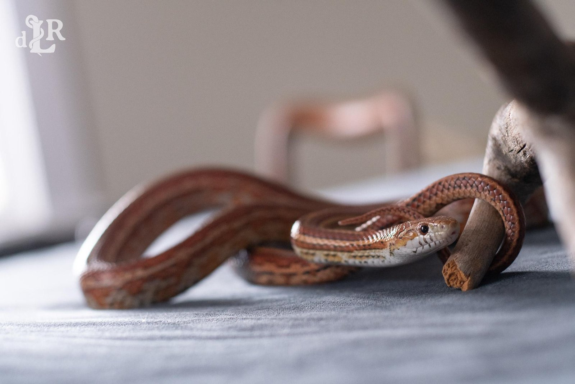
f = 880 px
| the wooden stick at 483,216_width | 2 centimetres. |
